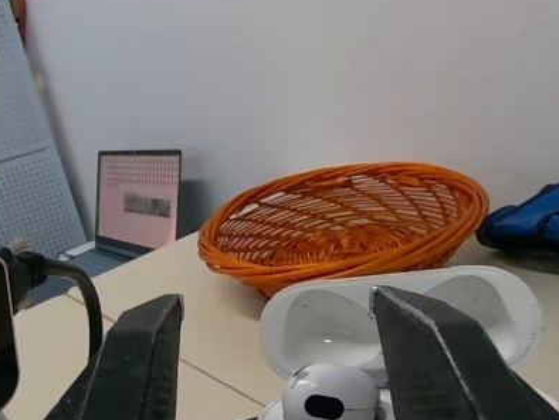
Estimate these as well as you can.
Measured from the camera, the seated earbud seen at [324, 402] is 9.9 centimetres away.
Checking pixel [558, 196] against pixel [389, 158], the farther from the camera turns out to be pixel [389, 158].
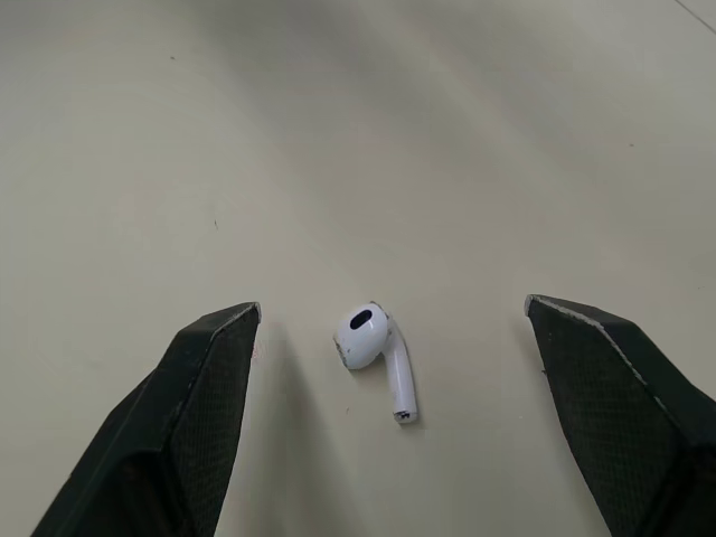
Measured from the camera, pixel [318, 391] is 11.2 centimetres away.
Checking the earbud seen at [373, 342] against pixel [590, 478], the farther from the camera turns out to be the earbud seen at [373, 342].
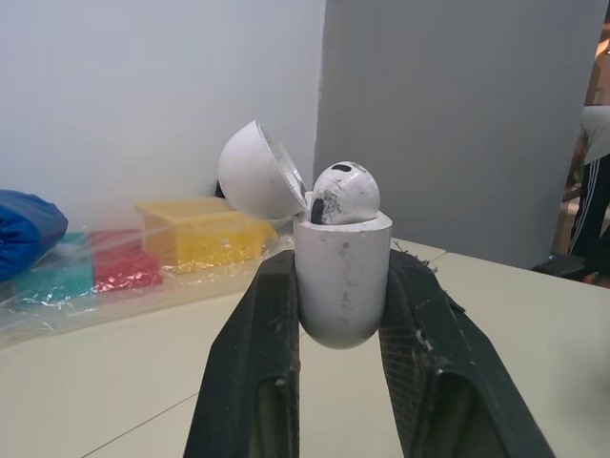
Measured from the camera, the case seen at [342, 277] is 7.3 centimetres away.
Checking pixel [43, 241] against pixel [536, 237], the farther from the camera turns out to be pixel [536, 237].
